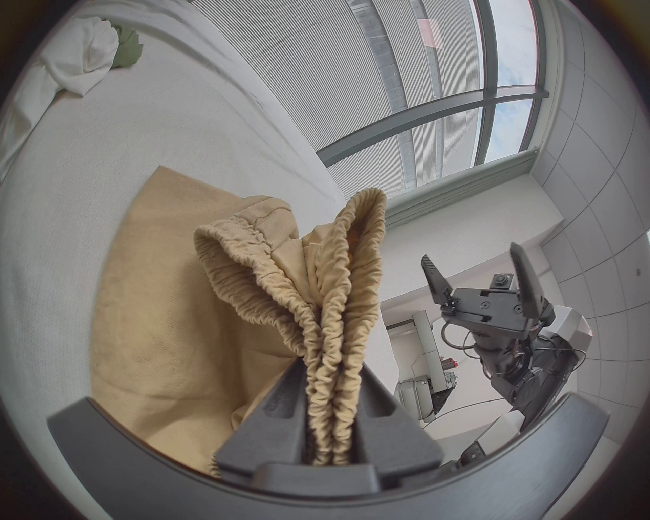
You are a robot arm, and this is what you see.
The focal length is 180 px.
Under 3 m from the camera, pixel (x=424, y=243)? Yes.
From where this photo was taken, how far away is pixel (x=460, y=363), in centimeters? 159 cm.
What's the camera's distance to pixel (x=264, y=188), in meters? I'd estimate 0.30 m.
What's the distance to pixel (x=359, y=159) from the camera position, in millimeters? Close to 1235 mm.
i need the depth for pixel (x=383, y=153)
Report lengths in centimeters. Pixel (x=383, y=153) sits about 121 cm away.
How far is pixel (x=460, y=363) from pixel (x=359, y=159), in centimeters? Looks like 249 cm.
